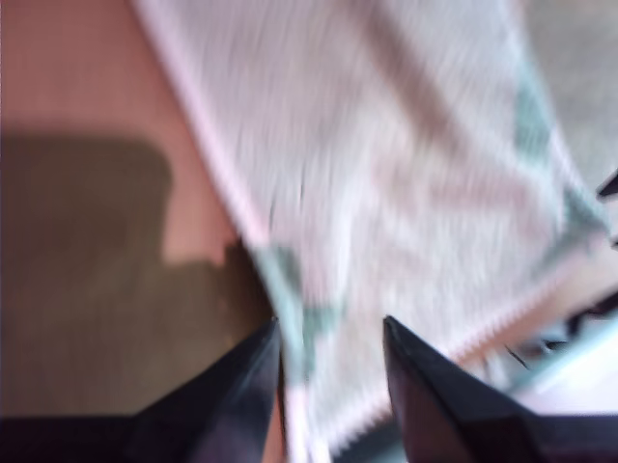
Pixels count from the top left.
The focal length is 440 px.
The spot at (553, 239) is more remote from the camera than the spot at (274, 276) by 101 millimeters.
In the depth comparison of the towel at pixel (386, 193) and the spot at (259, 348), the closer one is the spot at (259, 348).
By my estimate, the spot at (81, 40) is 190 millimeters from the camera.
The spot at (81, 40) lies at a distance from the towel at pixel (386, 193) of about 166 millimeters.
